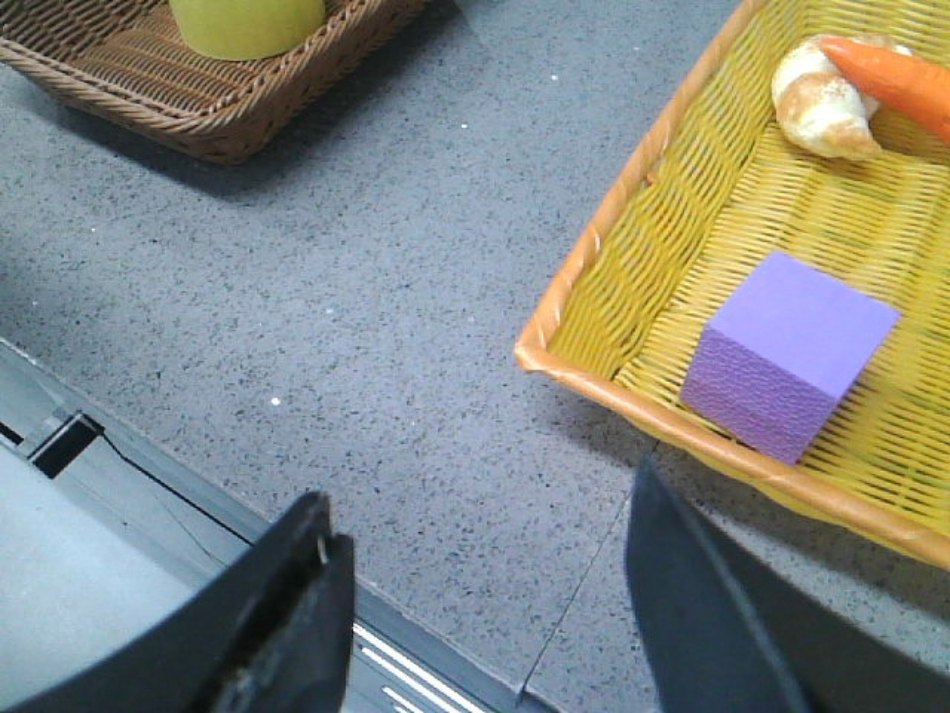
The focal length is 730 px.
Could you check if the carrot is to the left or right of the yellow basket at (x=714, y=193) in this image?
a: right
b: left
a: right
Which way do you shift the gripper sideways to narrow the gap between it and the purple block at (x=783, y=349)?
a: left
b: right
b: right
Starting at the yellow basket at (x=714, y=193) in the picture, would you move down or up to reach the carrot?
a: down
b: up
b: up
